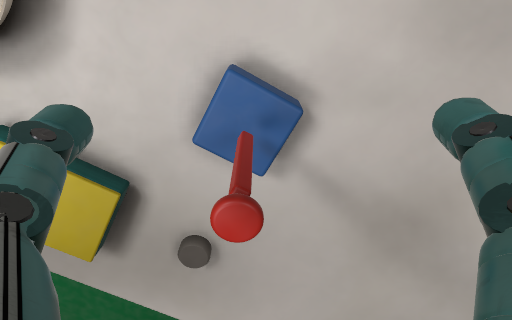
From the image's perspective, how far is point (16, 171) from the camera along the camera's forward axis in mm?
79

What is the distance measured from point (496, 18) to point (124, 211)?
1.779ft

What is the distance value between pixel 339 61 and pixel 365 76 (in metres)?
0.038

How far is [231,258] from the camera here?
510 mm

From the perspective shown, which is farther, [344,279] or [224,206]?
[344,279]

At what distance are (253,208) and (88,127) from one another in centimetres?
10.5

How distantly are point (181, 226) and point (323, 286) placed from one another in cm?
25.8

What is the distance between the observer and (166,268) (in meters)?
0.520

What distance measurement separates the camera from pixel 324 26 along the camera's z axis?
1.209 feet

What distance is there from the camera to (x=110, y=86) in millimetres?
398

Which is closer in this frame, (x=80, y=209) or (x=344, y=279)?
(x=80, y=209)

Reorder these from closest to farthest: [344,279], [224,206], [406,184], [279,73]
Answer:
[224,206] → [279,73] → [406,184] → [344,279]

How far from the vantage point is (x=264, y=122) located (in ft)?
1.196

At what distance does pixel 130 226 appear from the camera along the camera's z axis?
0.486m

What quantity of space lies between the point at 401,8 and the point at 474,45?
10.2cm

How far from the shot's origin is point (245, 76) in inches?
13.75

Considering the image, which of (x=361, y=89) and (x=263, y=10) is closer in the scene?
(x=263, y=10)

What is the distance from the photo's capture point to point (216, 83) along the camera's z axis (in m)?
0.396

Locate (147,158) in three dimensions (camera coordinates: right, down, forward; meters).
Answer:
(-0.150, -0.002, 0.439)

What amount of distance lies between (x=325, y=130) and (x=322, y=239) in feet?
0.588

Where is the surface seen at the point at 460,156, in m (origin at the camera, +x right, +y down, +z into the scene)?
(0.063, -0.001, 0.098)

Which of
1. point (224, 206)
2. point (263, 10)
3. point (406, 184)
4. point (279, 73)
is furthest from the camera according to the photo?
point (406, 184)

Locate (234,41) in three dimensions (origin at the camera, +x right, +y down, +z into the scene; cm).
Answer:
(-2.6, -14.1, 37.6)
